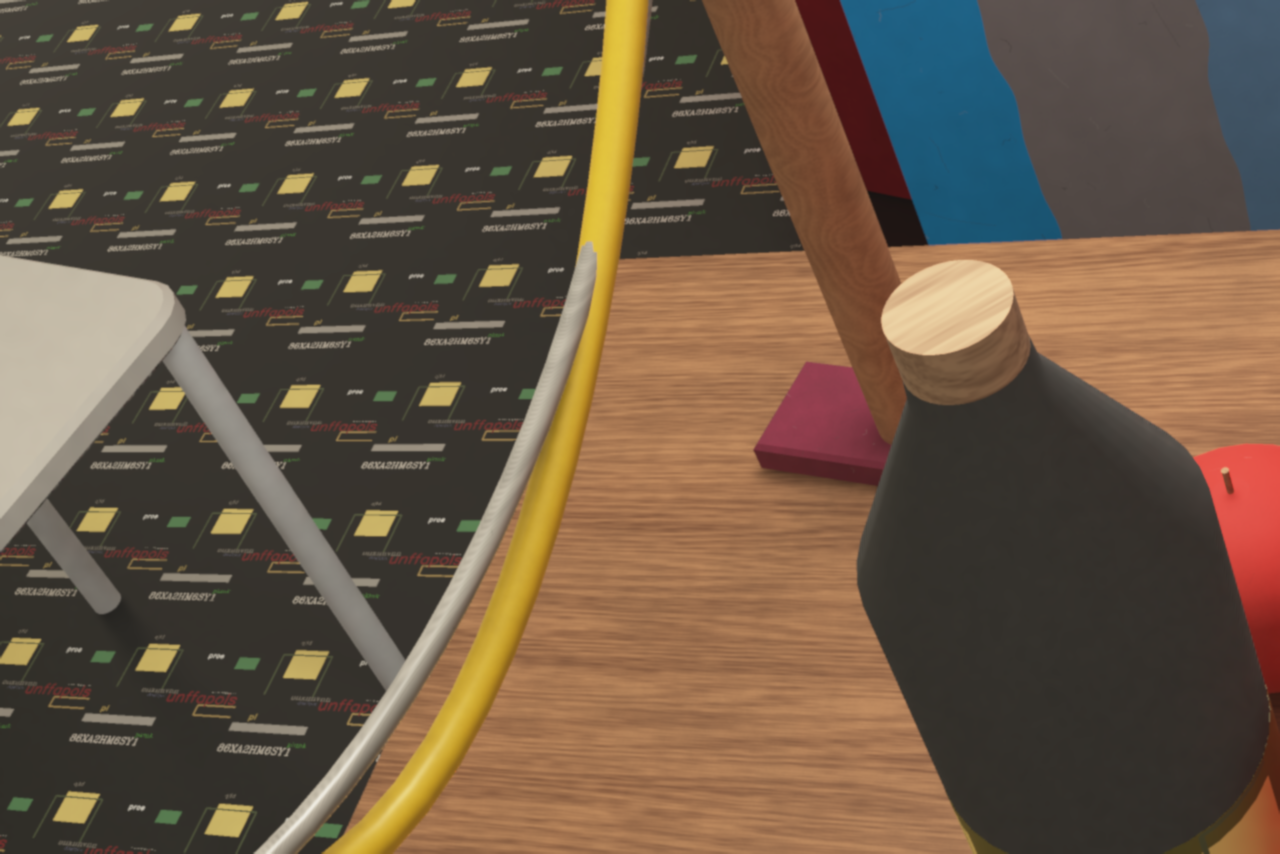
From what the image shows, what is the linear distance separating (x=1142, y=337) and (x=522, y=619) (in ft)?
1.10

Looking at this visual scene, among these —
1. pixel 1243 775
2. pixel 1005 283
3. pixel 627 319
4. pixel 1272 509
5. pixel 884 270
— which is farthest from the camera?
pixel 627 319

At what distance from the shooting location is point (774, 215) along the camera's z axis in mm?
2329

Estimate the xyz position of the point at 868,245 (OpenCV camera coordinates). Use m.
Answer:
(0.083, -0.066, 0.864)

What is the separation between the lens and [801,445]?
951mm

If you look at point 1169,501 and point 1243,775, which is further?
point 1243,775

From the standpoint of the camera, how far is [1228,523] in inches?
30.13

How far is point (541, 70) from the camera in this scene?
2657 mm

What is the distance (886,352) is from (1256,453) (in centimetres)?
16.0

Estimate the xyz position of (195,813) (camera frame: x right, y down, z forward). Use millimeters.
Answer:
(-380, 330, 2036)

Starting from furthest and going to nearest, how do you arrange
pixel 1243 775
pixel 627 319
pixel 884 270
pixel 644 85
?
1. pixel 644 85
2. pixel 627 319
3. pixel 884 270
4. pixel 1243 775

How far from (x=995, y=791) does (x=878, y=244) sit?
0.32m

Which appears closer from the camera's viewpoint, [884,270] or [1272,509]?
[1272,509]

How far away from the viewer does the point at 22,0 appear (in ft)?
10.60

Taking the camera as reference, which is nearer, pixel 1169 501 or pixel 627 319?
pixel 1169 501

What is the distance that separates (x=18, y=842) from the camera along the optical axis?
208.8 cm

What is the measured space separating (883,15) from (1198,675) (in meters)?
0.87

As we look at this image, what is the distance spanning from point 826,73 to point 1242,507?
1480 mm

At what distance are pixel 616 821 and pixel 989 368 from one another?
0.39m

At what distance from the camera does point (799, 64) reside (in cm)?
80.9

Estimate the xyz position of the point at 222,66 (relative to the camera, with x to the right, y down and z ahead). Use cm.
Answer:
(-51.0, -44.1, 291.4)

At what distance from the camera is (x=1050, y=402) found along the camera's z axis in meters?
0.54

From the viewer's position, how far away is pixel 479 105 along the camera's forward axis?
265.2 cm
